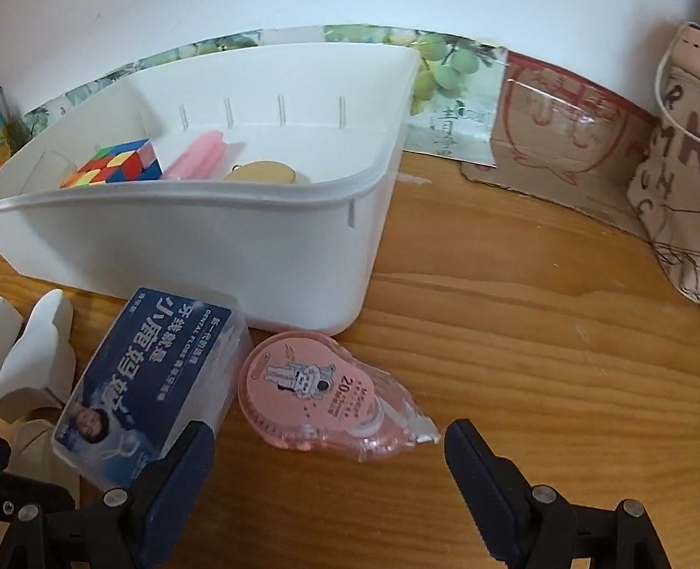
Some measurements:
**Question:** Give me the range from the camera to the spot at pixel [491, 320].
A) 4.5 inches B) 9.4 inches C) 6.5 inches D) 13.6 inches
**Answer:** C) 6.5 inches

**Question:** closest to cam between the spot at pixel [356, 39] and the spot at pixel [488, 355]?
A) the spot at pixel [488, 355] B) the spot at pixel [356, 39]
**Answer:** A) the spot at pixel [488, 355]

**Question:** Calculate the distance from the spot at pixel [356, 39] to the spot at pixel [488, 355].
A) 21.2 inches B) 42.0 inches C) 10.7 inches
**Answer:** C) 10.7 inches

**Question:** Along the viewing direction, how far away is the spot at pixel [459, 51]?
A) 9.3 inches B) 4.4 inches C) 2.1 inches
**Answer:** A) 9.3 inches

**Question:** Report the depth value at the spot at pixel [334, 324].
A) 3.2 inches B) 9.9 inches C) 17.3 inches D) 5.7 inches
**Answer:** D) 5.7 inches

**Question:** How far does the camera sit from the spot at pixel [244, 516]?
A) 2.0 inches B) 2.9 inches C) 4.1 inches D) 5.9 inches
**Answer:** C) 4.1 inches

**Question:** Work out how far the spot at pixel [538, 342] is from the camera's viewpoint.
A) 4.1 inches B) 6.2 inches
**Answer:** B) 6.2 inches

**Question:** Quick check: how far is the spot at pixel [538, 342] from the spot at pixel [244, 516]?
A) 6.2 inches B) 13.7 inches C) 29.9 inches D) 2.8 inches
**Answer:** A) 6.2 inches

